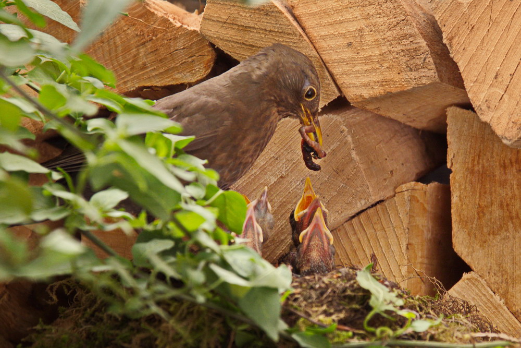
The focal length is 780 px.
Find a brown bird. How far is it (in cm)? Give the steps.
Position in the image: (244, 112)
Edges: (48, 166), (319, 85)
Span in the image = sqrt((319 - 48)^2 + (166 - 85)^2) = 283 px
Real span: about 15.8 cm
Depth = focal length * real span / span in the image = 780 * 15.8 / 283 = 43.5 cm
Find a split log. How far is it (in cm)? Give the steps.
Position in the image: (343, 167)
Edges: (235, 189), (438, 136)
Span in the image = sqrt((438 - 235)^2 + (189 - 136)^2) = 210 px
Real span: about 12.8 cm
Depth = focal length * real span / span in the image = 780 * 12.8 / 210 = 47.5 cm
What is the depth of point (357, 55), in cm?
44.7
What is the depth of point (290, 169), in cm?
47.6
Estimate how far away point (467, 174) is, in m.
0.450
